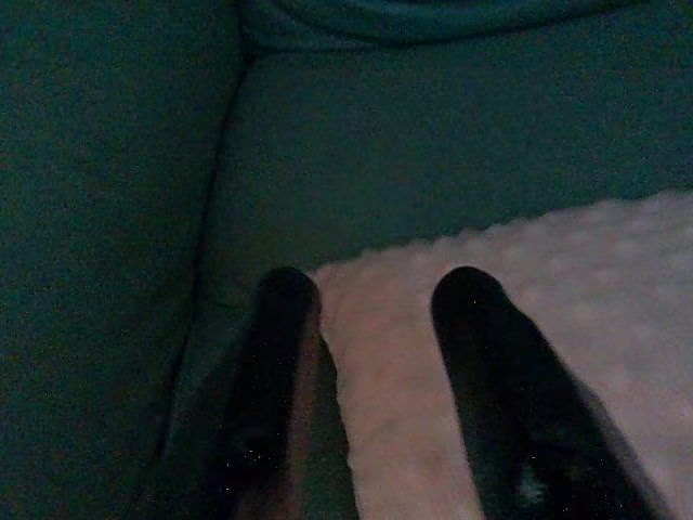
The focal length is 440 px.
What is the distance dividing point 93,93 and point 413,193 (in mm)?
188

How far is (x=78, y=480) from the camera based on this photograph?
180mm

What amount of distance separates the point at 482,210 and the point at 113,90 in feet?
0.724

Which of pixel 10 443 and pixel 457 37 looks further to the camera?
pixel 457 37

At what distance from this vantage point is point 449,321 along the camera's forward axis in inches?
3.55

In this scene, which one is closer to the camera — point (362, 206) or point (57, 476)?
point (57, 476)

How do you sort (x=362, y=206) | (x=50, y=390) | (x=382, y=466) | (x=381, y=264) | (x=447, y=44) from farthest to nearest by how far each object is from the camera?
(x=447, y=44)
(x=362, y=206)
(x=381, y=264)
(x=50, y=390)
(x=382, y=466)

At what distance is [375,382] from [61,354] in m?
0.135

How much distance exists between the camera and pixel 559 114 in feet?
0.955

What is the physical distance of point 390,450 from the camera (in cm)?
15.2

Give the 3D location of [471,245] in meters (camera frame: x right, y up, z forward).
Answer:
(0.062, 0.006, 0.233)

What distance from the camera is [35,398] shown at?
0.176 metres

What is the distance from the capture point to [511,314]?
0.082 m

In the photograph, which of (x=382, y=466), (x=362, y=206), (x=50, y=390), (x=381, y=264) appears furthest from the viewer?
(x=362, y=206)

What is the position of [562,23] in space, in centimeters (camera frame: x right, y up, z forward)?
(15.9, 17.9, 33.5)

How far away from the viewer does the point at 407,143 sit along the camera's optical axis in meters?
0.300

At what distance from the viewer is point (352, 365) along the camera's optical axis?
0.614 ft

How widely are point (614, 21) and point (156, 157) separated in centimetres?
33.7

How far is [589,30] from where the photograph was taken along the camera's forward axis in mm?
325

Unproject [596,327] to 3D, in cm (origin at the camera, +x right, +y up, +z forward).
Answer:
(8.3, -2.4, 15.1)

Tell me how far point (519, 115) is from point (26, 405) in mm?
313

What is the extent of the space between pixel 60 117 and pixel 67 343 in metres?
0.112

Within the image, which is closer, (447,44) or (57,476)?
(57,476)
